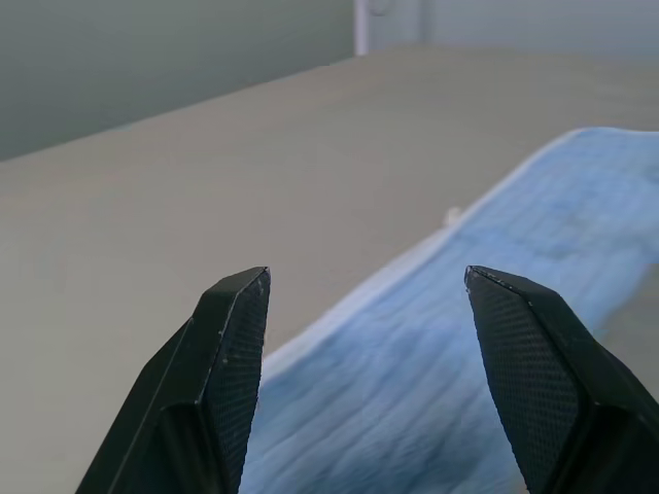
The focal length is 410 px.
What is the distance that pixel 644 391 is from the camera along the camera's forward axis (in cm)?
6.0

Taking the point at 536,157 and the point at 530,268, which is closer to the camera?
the point at 530,268

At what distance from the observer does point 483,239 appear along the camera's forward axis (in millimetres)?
265

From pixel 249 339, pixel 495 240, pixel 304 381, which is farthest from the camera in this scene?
pixel 495 240

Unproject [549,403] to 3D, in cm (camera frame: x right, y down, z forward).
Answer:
(3.7, 2.6, 6.7)

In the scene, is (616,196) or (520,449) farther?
(616,196)

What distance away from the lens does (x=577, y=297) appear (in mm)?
217

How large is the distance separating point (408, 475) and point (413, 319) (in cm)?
8.2

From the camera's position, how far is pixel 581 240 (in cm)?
26.0

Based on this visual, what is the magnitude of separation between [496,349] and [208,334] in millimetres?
61

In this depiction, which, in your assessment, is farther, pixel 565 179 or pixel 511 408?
pixel 565 179

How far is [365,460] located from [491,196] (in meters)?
0.231

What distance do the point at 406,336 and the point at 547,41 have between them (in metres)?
0.911

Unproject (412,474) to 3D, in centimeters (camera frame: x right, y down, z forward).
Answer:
(3.0, 8.2, 14.5)

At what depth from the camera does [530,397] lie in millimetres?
73

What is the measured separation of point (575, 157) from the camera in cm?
35.6

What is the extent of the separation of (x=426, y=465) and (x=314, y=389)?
0.056 metres

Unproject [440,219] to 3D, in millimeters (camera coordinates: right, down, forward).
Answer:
(83, -22, 303)

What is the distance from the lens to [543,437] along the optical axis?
0.225 ft

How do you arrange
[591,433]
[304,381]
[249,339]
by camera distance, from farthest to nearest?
[304,381], [249,339], [591,433]

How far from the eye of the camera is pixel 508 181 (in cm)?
32.8

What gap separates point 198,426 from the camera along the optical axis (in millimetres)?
61

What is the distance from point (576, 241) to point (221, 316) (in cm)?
25.9
